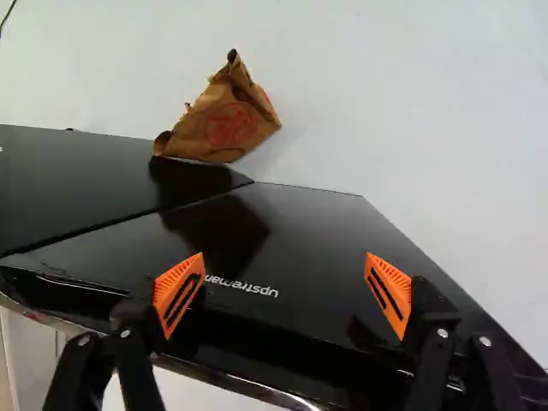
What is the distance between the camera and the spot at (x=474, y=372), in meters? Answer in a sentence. In this image, the depth of the spot at (x=474, y=372) is roughly 0.098m.
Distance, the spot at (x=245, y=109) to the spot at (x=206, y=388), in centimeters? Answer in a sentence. The segment joining the spot at (x=245, y=109) and the spot at (x=206, y=388) has a length of 162.0cm.
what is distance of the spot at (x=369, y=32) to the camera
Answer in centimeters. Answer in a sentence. The estimated depth of the spot at (x=369, y=32) from the camera is 72.8cm.
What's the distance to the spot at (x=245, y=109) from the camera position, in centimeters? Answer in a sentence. From the viewpoint of this photo, the spot at (x=245, y=109) is 69.1cm away.
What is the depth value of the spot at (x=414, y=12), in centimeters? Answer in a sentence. The z-distance from the camera to the spot at (x=414, y=12) is 68.7cm.
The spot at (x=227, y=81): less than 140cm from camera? yes
